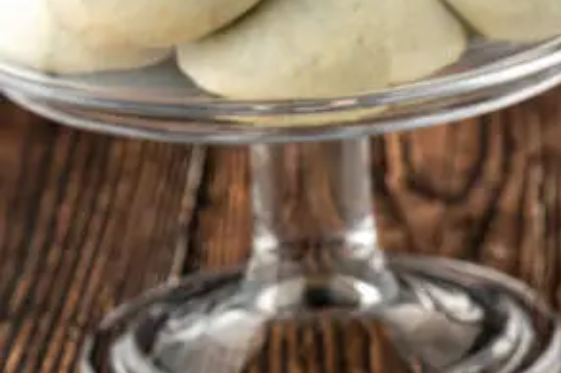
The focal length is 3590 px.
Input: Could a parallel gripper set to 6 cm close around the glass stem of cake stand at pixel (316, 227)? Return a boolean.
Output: True
